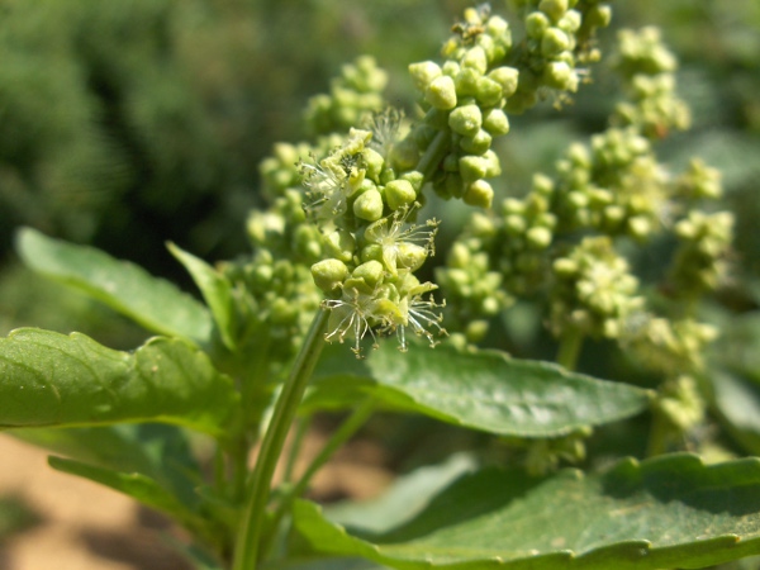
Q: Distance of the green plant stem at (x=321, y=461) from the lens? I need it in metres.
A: 0.074
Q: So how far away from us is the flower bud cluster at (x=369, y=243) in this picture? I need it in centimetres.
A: 5.7
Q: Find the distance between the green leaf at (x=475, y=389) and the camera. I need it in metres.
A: 0.068
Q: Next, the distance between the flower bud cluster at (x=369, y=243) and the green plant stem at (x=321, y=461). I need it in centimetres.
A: 2.1
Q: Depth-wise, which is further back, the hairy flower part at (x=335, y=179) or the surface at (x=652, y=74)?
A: surface at (x=652, y=74)
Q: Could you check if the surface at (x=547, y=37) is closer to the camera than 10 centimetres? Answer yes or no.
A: yes
